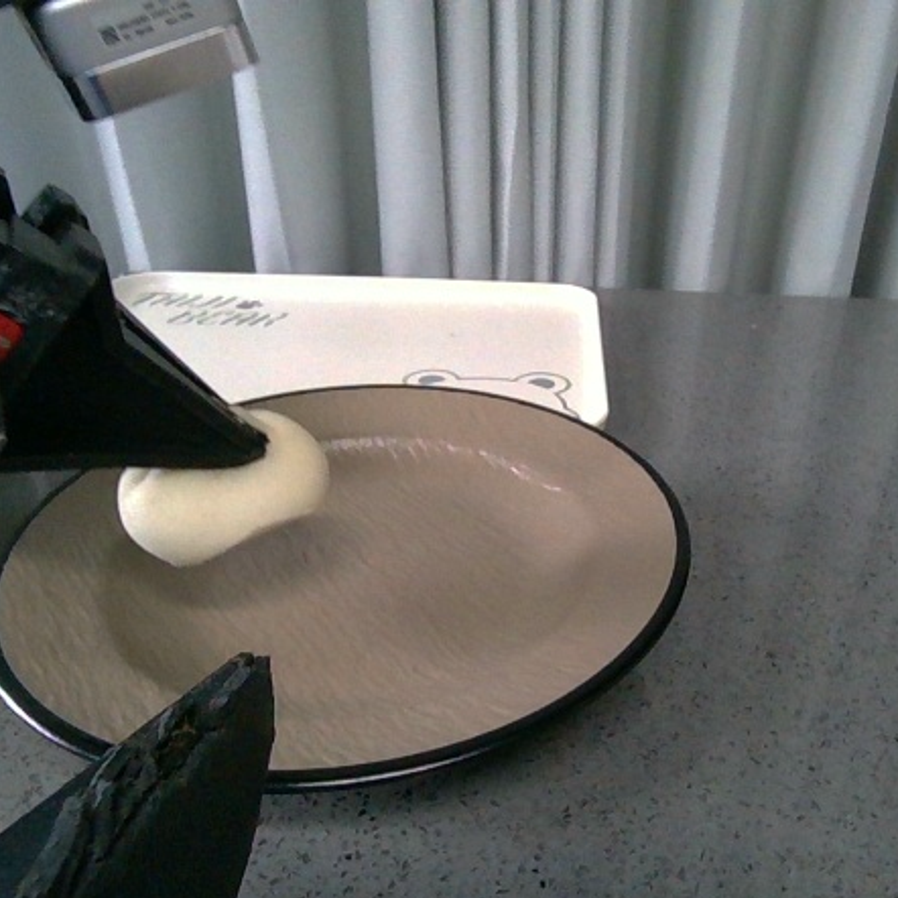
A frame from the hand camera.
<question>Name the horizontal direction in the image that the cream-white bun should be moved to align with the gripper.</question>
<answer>right</answer>
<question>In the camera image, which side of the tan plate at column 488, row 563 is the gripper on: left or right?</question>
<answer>right</answer>
